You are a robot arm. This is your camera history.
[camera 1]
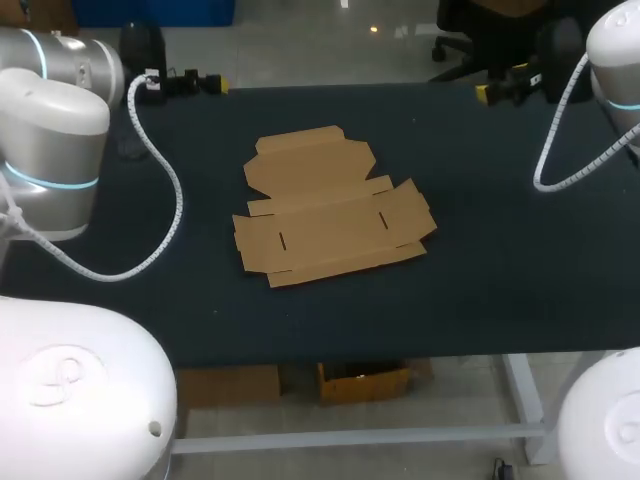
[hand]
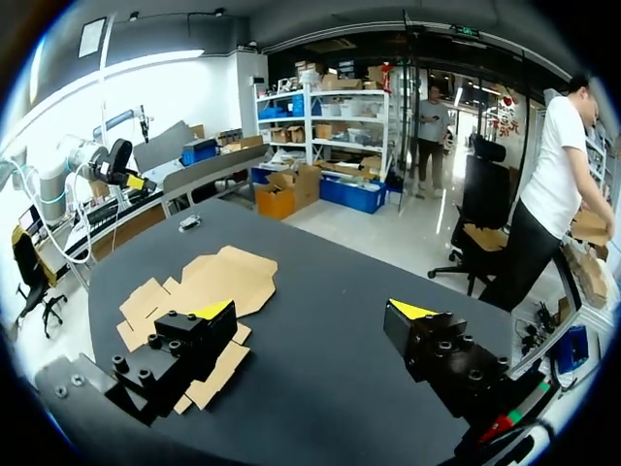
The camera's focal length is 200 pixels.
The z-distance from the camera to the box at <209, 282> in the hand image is 43 centimeters.
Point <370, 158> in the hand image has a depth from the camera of 247 centimeters.
